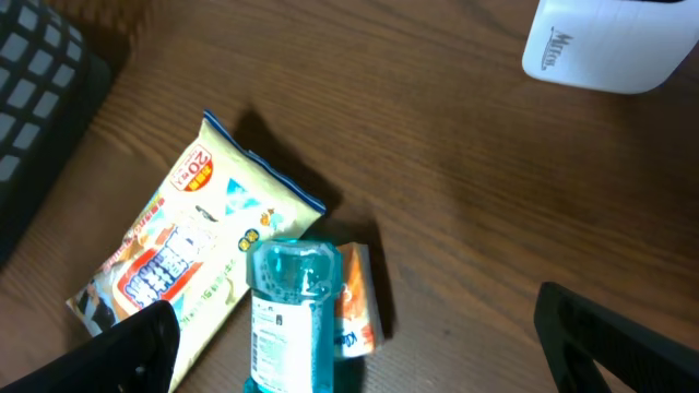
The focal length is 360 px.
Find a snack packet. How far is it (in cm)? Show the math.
Location: (226, 203)
Edges: (140, 215), (241, 296)
Size in pixels = sqrt((241 - 140)**2 + (296 - 215)**2) = 129 px
Physical size ~ 10.6 cm
Depth = focal length * physical size / size in pixels = 360 * 10.6 / 129 = 29.6 cm
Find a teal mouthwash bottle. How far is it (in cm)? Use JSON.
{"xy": [295, 266], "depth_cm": 23.0}
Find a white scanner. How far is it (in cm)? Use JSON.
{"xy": [609, 45], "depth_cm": 21.8}
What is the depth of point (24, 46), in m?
0.313
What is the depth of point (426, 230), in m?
0.268
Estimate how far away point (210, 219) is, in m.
0.275
